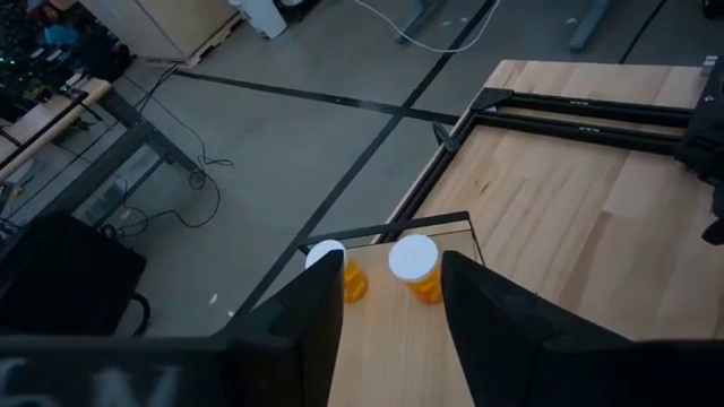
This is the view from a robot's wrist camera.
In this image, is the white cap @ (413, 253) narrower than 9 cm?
yes
